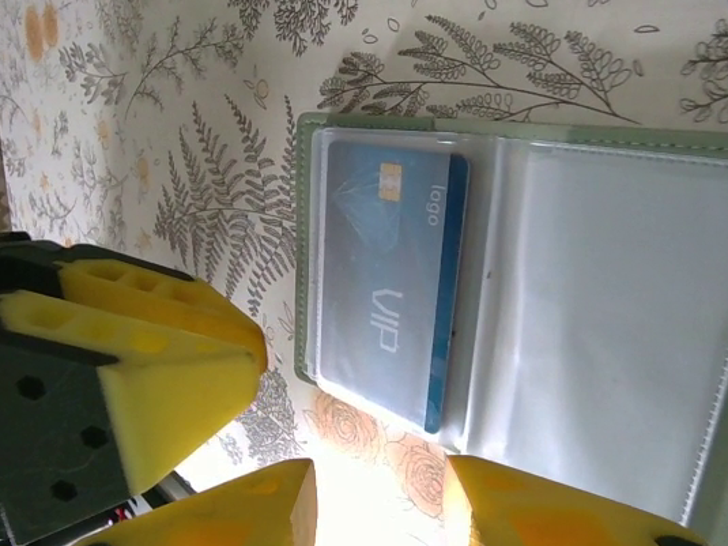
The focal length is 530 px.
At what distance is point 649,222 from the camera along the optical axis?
11.5 centimetres

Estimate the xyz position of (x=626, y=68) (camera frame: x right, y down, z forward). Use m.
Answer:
(0.060, -0.047, 0.120)

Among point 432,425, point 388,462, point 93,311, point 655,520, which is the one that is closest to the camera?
point 655,520

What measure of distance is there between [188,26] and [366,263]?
0.517 feet

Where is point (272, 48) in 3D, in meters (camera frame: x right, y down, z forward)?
(-0.035, -0.087, 0.208)

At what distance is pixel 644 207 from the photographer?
11.5cm

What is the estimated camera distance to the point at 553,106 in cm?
13.4

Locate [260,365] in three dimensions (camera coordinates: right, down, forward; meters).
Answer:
(-0.031, 0.028, 0.158)

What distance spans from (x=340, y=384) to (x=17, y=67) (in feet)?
1.42

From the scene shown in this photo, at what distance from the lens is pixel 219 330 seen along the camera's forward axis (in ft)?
0.51

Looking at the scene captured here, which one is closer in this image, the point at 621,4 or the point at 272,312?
the point at 621,4

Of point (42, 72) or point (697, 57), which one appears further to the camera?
point (42, 72)

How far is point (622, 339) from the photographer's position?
0.12 meters

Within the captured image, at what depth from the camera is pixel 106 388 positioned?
0.387 ft

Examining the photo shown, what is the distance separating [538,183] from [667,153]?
29mm

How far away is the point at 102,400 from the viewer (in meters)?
0.12

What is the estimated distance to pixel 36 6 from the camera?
390 millimetres

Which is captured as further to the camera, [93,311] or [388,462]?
[388,462]

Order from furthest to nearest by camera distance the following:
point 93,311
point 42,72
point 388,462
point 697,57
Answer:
point 42,72 > point 388,462 > point 93,311 > point 697,57

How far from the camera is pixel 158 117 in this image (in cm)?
28.4

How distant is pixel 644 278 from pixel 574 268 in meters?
0.02

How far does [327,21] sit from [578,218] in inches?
4.49

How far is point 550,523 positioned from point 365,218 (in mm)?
115
